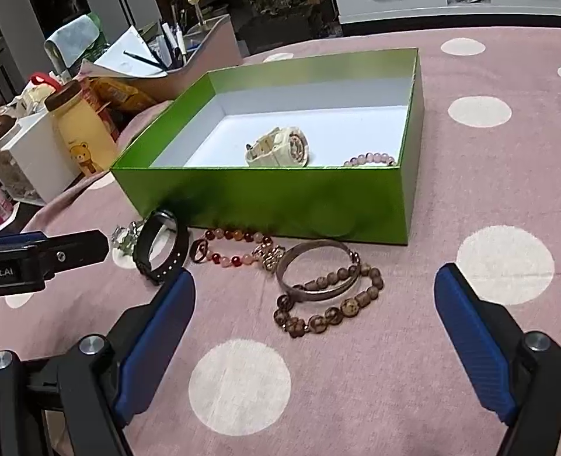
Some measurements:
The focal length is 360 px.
| lens-to-surface at (129,9) distance | 2.338 m |
| more distant: the surface at (558,334) or the surface at (498,180) | the surface at (498,180) |
| depth to the pink polka-dot tablecloth near (556,321) | 0.172 m |
| distance between the pink polka-dot tablecloth near (556,321) and the surface at (498,180) | 0.138 m |
| depth to the surface at (77,66) | 0.610 m |
| the surface at (101,247) range from camera | 0.195 m |
